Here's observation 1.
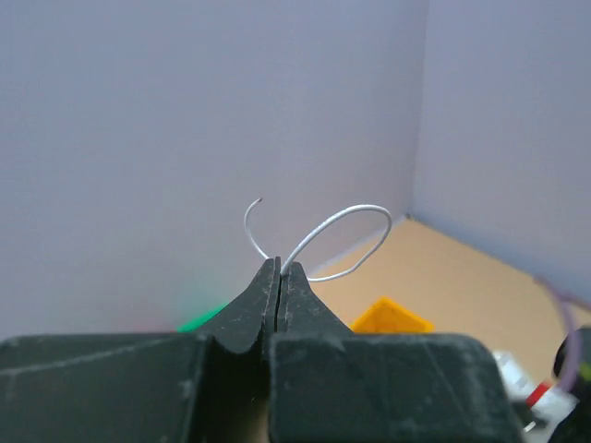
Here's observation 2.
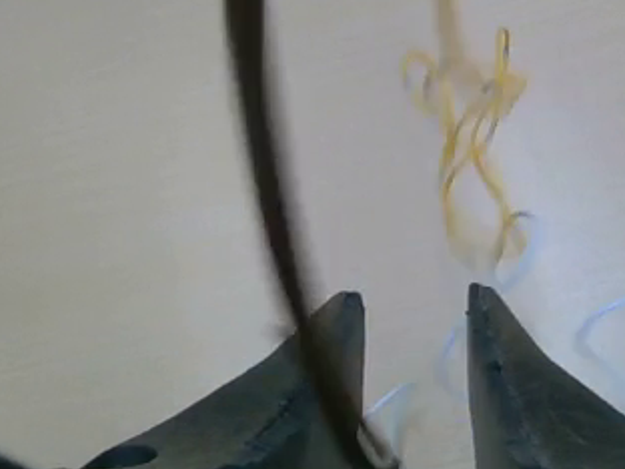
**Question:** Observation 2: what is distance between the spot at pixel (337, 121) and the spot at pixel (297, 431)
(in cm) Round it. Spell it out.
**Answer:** twenty-seven centimetres

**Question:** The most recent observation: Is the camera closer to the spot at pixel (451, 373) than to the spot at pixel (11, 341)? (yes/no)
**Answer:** yes

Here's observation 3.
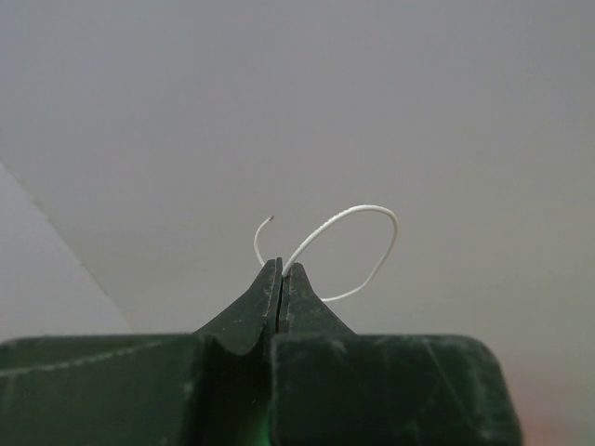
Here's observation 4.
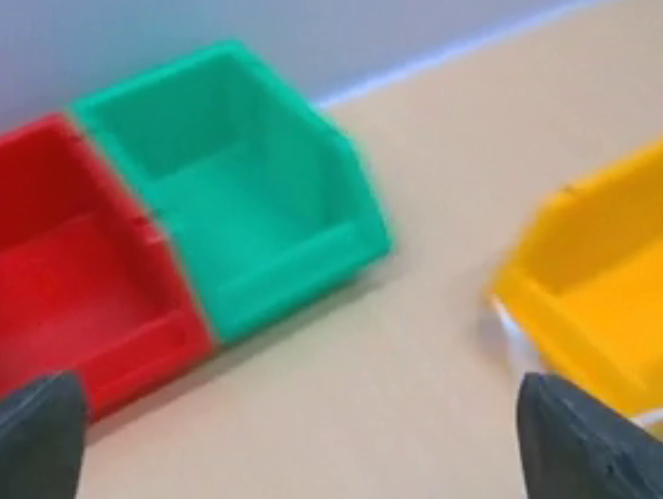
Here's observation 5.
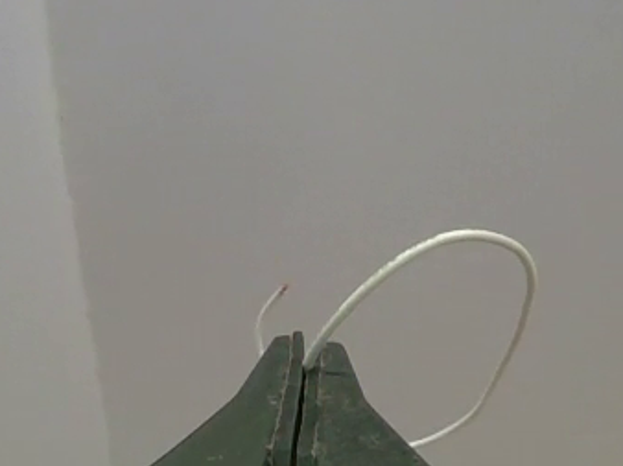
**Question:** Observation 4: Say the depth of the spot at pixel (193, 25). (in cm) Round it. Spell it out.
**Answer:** sixty-one centimetres

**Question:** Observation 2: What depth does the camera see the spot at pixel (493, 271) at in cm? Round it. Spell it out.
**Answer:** thirty centimetres

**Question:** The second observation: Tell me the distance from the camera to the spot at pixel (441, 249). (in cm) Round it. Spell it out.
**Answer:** thirty-one centimetres

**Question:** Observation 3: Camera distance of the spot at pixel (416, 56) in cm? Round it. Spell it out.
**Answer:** seventeen centimetres

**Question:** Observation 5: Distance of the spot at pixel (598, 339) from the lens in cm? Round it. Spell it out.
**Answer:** forty-four centimetres

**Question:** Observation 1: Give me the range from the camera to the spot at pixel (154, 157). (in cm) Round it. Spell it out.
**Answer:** fifty-six centimetres

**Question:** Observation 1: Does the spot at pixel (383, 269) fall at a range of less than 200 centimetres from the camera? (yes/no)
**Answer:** yes

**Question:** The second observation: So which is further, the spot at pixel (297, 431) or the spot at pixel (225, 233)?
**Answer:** the spot at pixel (225, 233)

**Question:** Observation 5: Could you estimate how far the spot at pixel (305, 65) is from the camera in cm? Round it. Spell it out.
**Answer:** forty-four centimetres

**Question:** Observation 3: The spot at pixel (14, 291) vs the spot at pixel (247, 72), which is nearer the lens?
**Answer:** the spot at pixel (247, 72)

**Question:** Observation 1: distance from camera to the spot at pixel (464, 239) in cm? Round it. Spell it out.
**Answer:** ninety-eight centimetres

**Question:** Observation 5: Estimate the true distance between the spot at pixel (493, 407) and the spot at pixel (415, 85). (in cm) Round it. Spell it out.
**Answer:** twenty-two centimetres

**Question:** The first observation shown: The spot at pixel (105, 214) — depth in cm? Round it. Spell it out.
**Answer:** fifty-five centimetres

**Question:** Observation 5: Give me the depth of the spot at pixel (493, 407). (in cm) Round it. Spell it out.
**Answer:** forty-eight centimetres

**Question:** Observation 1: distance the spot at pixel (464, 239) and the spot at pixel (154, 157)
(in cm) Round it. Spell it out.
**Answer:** eighty-one centimetres

